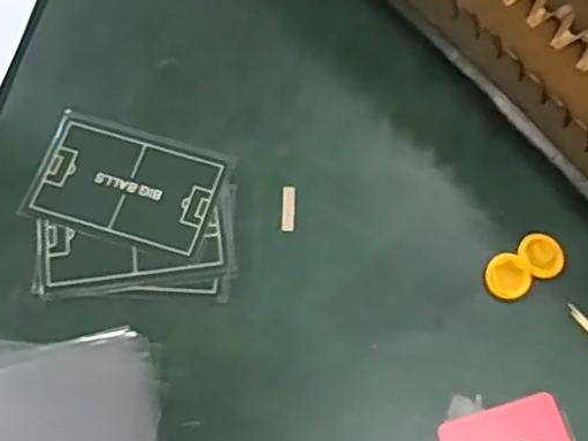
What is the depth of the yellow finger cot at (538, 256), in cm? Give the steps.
Edges: (527, 234), (557, 276)
Real size ≈ 2.4 cm
Apparent size = √((557 − 527)² + (276 − 234)²) = 52 px
Focal length ≈ 700 px
Depth = focal length × real size ÷ apparent size = 700 × 2.4 ÷ 52 = 32.3 cm
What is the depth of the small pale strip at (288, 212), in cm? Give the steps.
Edges: (289, 186), (287, 232)
Real size ≈ 2.2 cm
Apparent size = √((289 − 287)² + (232 − 186)²) = 46 px
Depth = focal length × real size ÷ apparent size = 700 × 2.2 ÷ 46 = 33.5 cm
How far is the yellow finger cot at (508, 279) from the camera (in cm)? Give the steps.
Edges: (483, 276), (532, 276)
Real size ≈ 2.3 cm
Apparent size = 532 − 483 = 49 px
Depth = focal length × real size ÷ apparent size = 700 × 2.3 ÷ 49 = 32.9 cm
